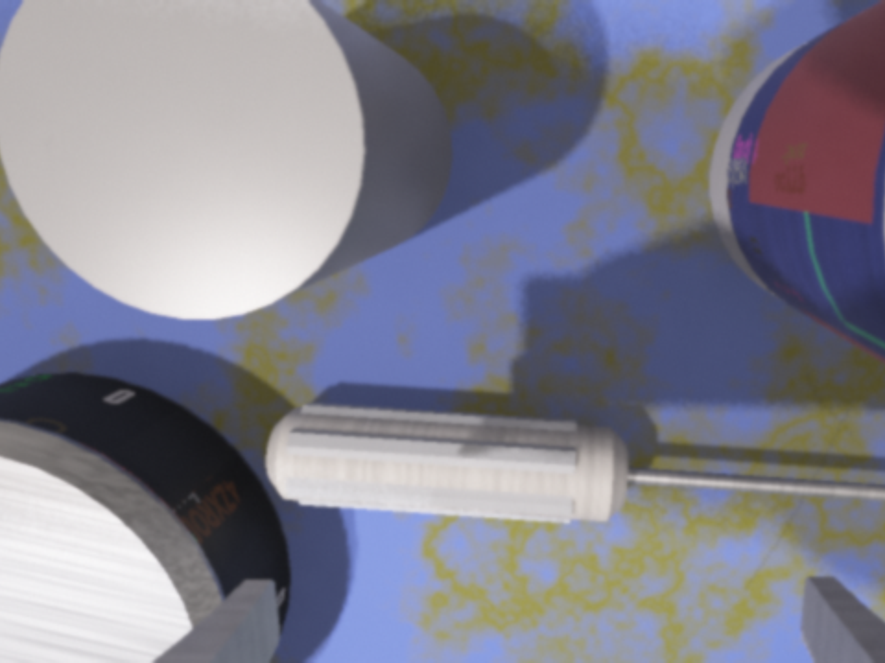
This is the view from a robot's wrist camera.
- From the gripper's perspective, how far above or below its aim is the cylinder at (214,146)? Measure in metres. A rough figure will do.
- Moving 0.06 m up aligns it.
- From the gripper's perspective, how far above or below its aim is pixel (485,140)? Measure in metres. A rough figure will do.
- Moving 0.06 m up aligns it.
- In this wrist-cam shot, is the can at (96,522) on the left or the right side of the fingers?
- Left for the can at (96,522).
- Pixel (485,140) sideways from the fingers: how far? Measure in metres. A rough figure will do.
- Approximately 0.01 m left.
